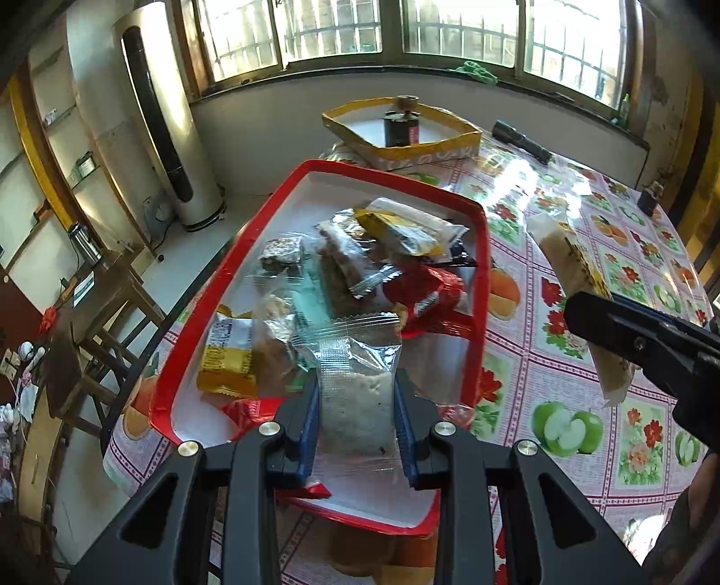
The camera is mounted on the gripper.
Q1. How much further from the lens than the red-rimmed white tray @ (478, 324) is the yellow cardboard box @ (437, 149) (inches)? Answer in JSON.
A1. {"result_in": 5.5}

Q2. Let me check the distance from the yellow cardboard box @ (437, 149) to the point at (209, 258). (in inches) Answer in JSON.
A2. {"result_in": 61.6}

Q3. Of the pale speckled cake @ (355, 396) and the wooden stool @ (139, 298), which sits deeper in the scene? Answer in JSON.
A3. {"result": "wooden stool"}

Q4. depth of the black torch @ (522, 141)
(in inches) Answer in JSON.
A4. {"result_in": 18.5}

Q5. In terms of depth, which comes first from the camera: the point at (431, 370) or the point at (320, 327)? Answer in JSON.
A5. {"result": "point at (320, 327)"}

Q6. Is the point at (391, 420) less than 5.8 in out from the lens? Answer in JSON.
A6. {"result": true}

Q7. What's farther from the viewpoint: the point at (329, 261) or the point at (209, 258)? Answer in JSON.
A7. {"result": "point at (209, 258)"}

